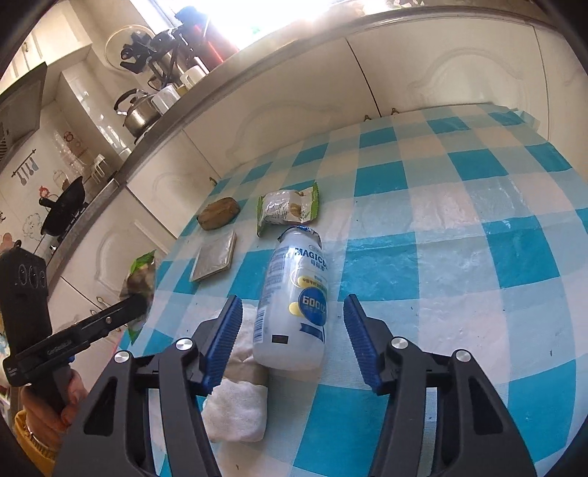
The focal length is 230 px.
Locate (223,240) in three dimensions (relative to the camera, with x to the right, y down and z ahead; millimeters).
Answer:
(-88, -4, 266)

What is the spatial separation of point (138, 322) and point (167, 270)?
0.18 m

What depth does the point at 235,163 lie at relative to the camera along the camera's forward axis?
0.50 meters

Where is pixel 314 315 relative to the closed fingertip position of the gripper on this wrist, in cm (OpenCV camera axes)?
(0.9, 0.2, -1.2)

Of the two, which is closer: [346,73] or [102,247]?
[346,73]

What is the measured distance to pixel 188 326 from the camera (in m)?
0.20

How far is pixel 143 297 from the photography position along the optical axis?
0.16m

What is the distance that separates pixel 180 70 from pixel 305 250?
93.5 cm

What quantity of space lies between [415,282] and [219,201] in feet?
1.02

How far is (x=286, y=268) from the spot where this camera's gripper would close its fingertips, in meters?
0.02

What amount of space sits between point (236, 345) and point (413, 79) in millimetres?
430

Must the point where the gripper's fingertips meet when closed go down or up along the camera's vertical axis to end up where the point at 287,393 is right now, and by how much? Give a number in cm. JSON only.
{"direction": "down", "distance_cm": 5.7}

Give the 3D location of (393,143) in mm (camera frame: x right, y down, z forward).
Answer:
(129, -132, 259)

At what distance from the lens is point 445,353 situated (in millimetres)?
92

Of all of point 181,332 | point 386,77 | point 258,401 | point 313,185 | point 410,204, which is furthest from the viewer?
point 386,77

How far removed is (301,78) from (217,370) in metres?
0.41

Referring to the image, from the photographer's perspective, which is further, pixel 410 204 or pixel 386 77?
pixel 386 77

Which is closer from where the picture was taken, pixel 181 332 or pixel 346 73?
pixel 181 332

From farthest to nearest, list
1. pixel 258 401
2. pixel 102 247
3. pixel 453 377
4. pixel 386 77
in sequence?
pixel 102 247 > pixel 386 77 > pixel 258 401 > pixel 453 377

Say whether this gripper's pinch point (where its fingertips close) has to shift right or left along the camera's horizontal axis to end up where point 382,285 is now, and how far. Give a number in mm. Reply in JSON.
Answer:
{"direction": "right", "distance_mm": 57}

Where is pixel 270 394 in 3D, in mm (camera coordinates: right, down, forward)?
(-16, 98, 122)

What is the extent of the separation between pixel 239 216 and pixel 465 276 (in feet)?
0.91

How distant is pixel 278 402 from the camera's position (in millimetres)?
116

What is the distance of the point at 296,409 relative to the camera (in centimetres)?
10.8

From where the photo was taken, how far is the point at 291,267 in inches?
5.20

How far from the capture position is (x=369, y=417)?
0.09 meters

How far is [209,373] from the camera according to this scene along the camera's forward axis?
0.07 metres
